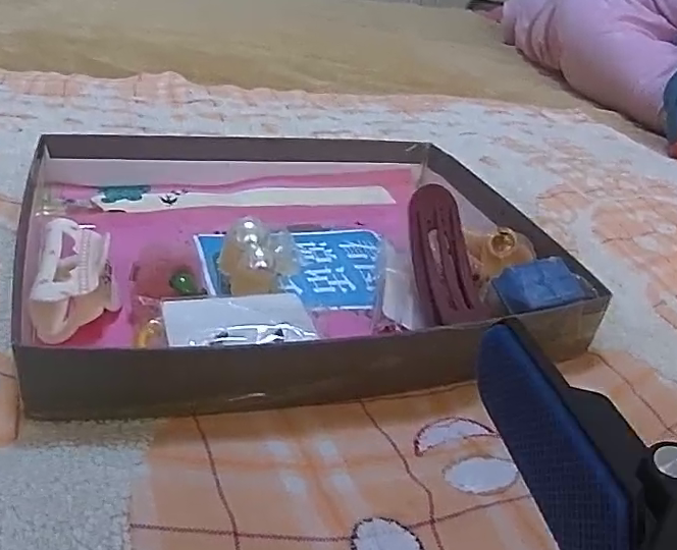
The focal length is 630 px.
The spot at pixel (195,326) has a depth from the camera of 262 millimetres.
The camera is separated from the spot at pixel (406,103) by 739 millimetres.
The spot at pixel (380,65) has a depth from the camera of 928 millimetres.
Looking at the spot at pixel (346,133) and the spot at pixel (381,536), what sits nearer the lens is the spot at pixel (381,536).
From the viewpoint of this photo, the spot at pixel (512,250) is 366 millimetres away.
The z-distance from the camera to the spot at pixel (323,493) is 230 millimetres.
